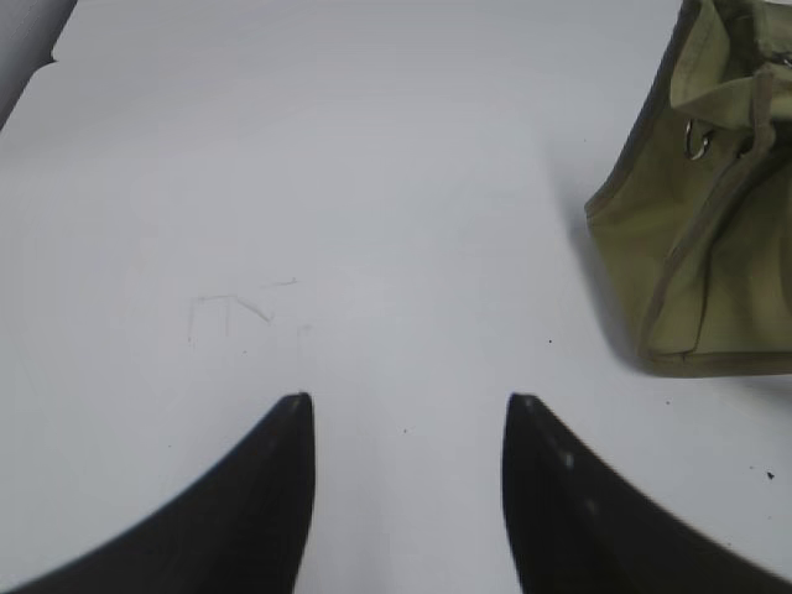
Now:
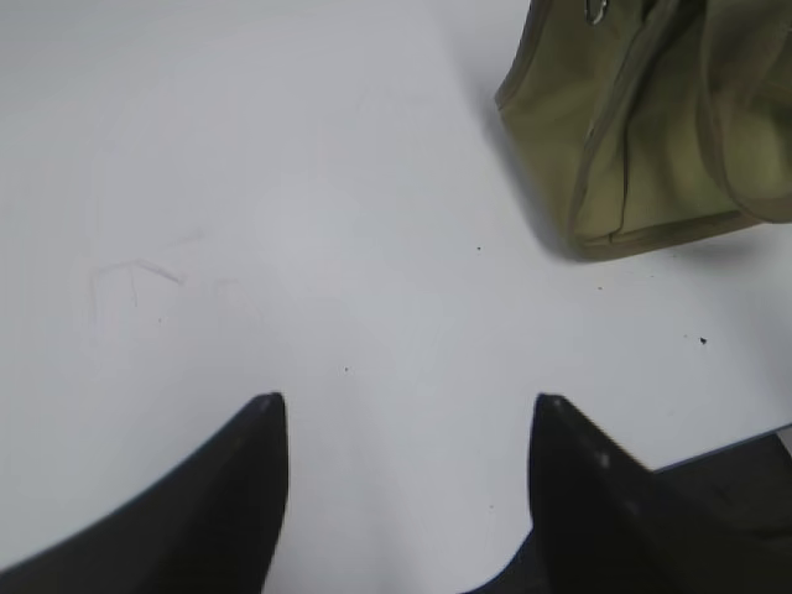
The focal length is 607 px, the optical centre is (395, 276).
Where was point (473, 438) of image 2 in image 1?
hidden
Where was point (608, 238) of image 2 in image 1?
[681, 356]
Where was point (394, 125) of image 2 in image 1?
[485, 217]
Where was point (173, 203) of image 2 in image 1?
[277, 254]
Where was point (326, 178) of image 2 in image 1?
[415, 255]
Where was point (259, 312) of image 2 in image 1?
[333, 364]
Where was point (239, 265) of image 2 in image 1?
[323, 319]
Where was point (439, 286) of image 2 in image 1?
[505, 372]
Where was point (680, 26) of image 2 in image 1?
[770, 168]
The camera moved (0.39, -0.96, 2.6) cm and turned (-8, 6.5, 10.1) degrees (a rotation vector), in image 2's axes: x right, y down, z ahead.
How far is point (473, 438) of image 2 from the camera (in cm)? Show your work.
Match in image 1: hidden, so can't triangulate
Depth ≈ 34.1 cm
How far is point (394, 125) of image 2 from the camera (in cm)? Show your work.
Match in image 1: (485, 217)
Lens distortion: small
With the camera's turn undone = (485, 217) rotated by (8, -6.5, -10.1) degrees = (398, 122)
Disparity in x = 398 - 394 = 4 px, too small to triangulate
Depth ≈ 47.3 cm
